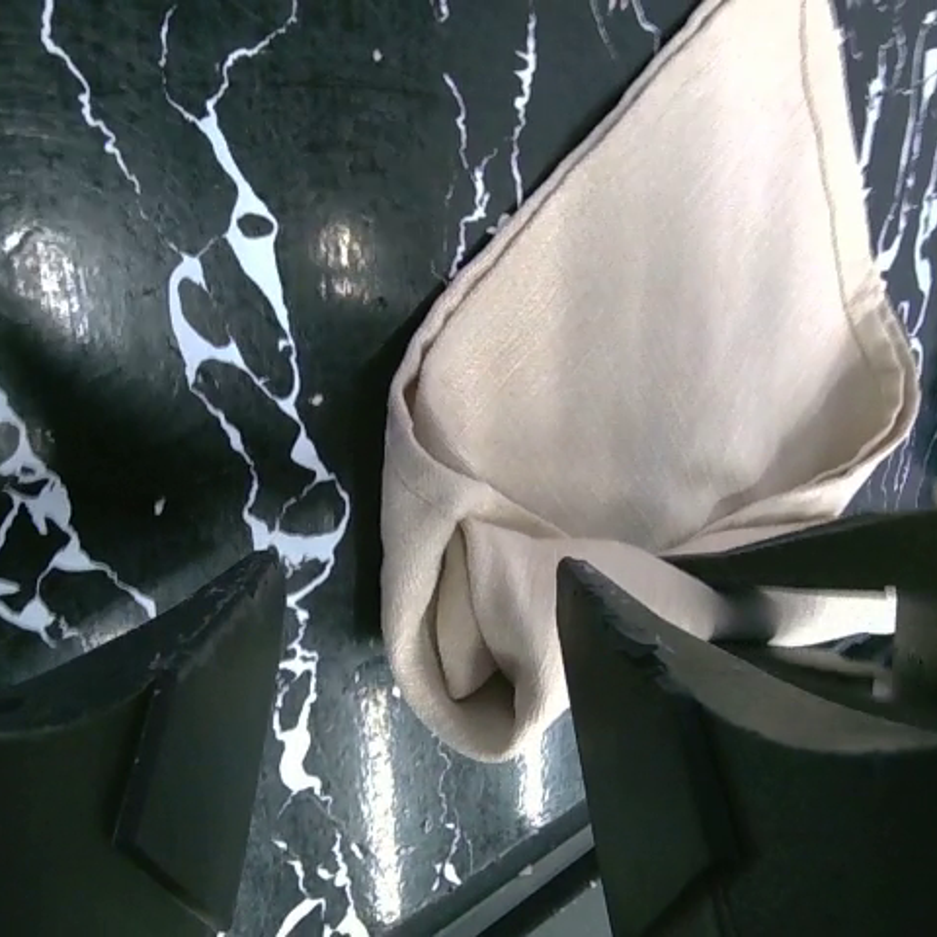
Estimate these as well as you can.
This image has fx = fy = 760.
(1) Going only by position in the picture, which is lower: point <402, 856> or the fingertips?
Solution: point <402, 856>
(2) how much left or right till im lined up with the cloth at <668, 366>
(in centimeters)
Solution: right 7.5 centimeters
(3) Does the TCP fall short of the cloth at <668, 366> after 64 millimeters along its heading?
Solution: yes
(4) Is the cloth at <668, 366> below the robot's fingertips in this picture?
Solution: no
